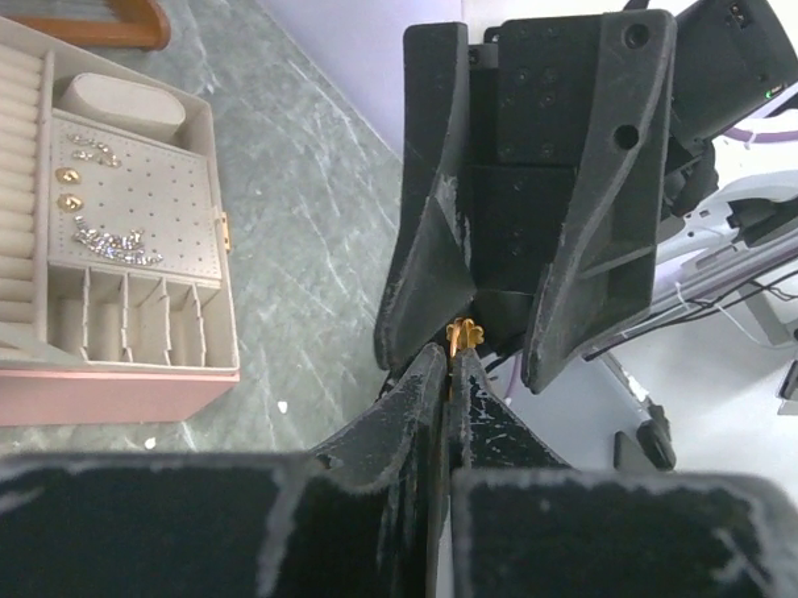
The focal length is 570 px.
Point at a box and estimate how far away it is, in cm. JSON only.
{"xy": [71, 337], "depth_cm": 29.5}
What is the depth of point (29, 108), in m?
0.340
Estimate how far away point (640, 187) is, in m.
0.184
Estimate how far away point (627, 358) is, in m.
1.125
